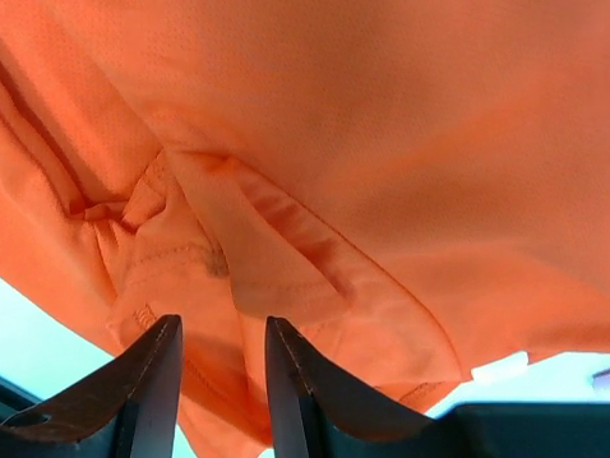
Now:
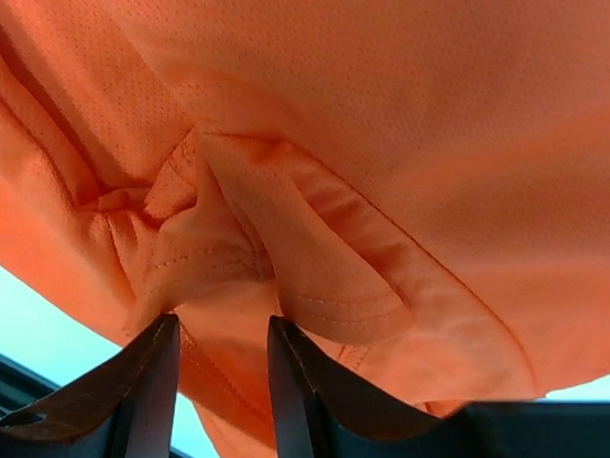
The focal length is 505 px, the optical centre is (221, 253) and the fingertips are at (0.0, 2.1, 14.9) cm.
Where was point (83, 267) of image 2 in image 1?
[72, 270]
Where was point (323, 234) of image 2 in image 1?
[267, 233]
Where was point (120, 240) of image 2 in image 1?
[104, 243]
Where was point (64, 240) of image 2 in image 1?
[57, 246]
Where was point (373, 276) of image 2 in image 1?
[309, 267]
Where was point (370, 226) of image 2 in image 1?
[305, 225]
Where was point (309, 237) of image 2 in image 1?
[256, 236]
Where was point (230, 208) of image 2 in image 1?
[193, 213]
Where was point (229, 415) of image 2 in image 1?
[202, 404]
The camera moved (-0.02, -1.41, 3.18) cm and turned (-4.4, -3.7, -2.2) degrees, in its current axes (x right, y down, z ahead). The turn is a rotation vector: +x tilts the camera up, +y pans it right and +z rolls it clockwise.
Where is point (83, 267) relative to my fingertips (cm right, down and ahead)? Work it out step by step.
In image 1: (72, 270)
Lens distortion: small
Corrected for the turn = (72, 270) rotated by (4.4, 3.7, 2.2) degrees = (107, 226)
Shift in y = 226 - 267 = -41 px
Pixels from centre = 226 - 253 = -27 px
Depth = (focal length * move down - pixels from centre * move ahead) / shift = (505 * (-1.41) - (-27) * 3.18) / (-41) = (-712.05 - (-85.86)) / (-41) = -626.19 / (-41) = 15.3 cm
Right of the camera = (x - centre x) * depth / focal length = (83 - 221) * 15.3 / 505 = -4.2 cm
Down from the camera = (y - centre y) * depth / focal length = (267 - 253) * 15.3 / 505 = 0.4 cm
From the fingertips = (right, down, depth) - fingertips = (-4.2, 0.4, 15.3) - (0.0, 2.1, 14.9) = (-4.2, -1.7, 0.4) cm
Would closing now pinch that exact spot? maybe
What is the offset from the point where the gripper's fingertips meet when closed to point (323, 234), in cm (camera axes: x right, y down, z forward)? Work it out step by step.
In image 1: (267, 233)
Lens distortion: small
Corrected for the turn = (267, 233) rotated by (4.4, 3.7, 2.2) degrees = (302, 196)
Shift in y = 196 - 234 = -38 px
Pixels from centre = 196 - 253 = -57 px
Depth = (focal length * move down - pixels from centre * move ahead) / shift = (505 * (-1.41) - (-57) * 3.18) / (-38) = (-712.05 - (-181.26)) / (-38) = -530.79 / (-38) = 14.0 cm
Right of the camera = (x - centre x) * depth / focal length = (323 - 221) * 14.0 / 505 = 2.8 cm
Down from the camera = (y - centre y) * depth / focal length = (234 - 253) * 14.0 / 505 = -0.5 cm
From the fingertips = (right, down, depth) - fingertips = (2.8, -0.5, 14.0) - (0.0, 2.1, 14.9) = (2.8, -2.6, -0.9) cm
Would closing now pinch that exact spot? no
